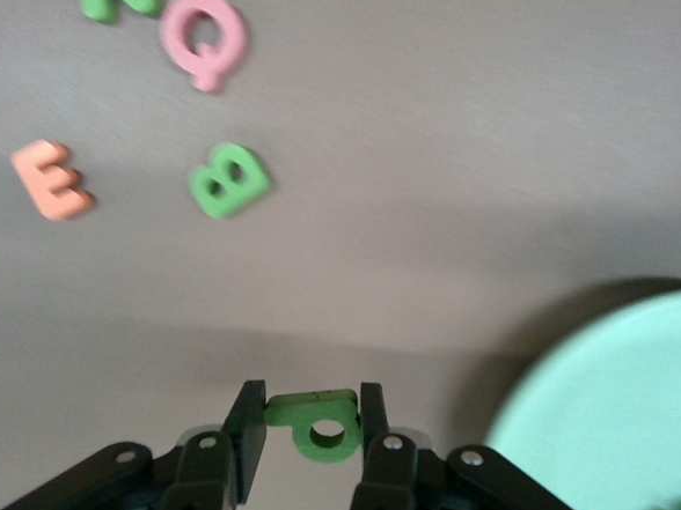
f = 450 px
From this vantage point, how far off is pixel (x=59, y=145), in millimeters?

201 millimeters.

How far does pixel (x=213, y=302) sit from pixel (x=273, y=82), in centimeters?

10.5 centimeters.

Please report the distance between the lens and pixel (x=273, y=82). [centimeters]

19.6 centimeters.

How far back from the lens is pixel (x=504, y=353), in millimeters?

218 millimeters.

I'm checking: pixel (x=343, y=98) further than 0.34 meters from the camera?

No.

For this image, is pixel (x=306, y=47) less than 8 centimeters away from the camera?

No.

